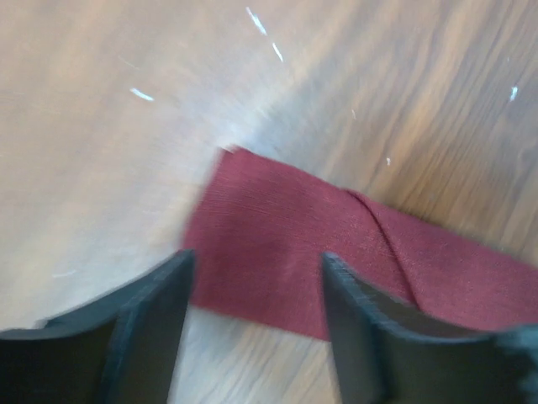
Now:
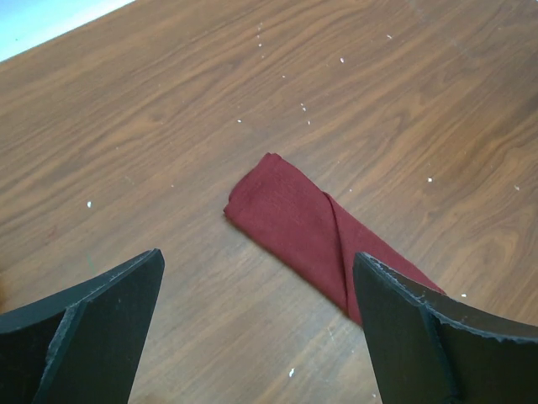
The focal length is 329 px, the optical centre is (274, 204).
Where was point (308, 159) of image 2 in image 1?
[299, 128]
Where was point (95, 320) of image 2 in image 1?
on the gripper
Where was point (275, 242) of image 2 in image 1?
[292, 318]
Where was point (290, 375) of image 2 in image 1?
out of view
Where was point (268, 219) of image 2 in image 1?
[266, 282]
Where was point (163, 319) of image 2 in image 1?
out of view
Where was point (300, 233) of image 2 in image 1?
hidden
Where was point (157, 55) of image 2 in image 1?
out of view
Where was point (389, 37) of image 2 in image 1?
out of view
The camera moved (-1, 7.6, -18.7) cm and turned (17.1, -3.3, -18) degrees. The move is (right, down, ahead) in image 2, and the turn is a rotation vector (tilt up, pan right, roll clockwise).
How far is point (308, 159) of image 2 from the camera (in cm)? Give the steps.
Same point in image 1: (299, 128)
Lens distortion: small
With the camera's turn undone = (299, 128) rotated by (-17.1, 3.3, 18) degrees = (324, 240)
Parallax in y = 240 - 159 = 81 px
Pixels from centre = 240 - 204 = 36 px
Depth = (focal length * move down - pixels from centre * move ahead) / parallax = (329 * 7.6 - 36 * (-18.7)) / 81 = (2500.4 - (-673.2)) / 81 = 3173.6 / 81 = 39.2 cm
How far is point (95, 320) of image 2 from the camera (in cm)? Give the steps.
Same point in image 1: it moves with the camera, so can't triangulate
Depth ~ 9.2 cm
